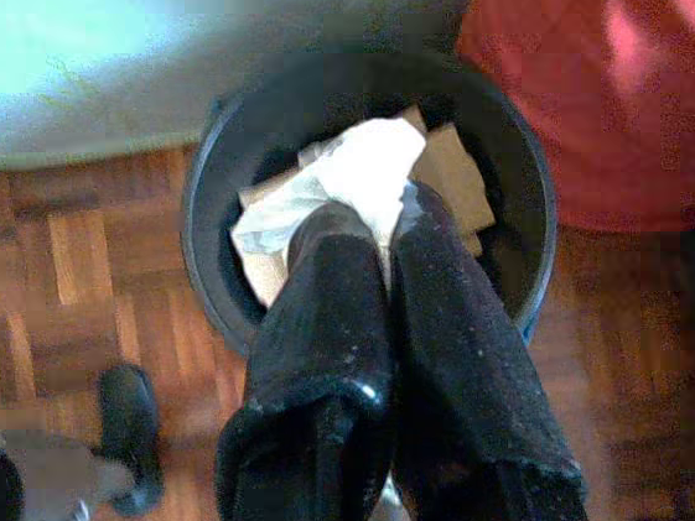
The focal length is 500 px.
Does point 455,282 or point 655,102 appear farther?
point 655,102

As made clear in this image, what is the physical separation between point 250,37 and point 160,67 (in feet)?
0.320

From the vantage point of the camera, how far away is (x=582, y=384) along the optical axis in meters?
0.657

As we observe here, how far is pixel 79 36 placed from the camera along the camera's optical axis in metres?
0.423

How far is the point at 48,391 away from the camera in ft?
2.212

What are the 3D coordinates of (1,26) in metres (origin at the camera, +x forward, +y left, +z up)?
(0.396, 0.265, 0.180)

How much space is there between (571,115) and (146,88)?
415 millimetres

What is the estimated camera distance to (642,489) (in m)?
0.644

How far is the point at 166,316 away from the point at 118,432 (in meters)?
0.154

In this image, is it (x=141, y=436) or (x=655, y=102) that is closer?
(x=655, y=102)

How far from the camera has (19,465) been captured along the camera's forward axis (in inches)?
14.79

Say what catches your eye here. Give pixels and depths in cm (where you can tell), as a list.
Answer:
- white tissue [351,165]
- black waste bin [202,220]: 42.1 cm

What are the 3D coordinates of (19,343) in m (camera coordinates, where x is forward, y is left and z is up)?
(0.683, 0.439, -0.111)

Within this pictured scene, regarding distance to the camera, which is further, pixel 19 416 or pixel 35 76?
pixel 19 416

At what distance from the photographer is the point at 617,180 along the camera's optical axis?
47.0cm

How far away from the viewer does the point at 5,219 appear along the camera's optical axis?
0.698m

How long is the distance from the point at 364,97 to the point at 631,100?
234 mm

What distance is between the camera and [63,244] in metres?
0.691
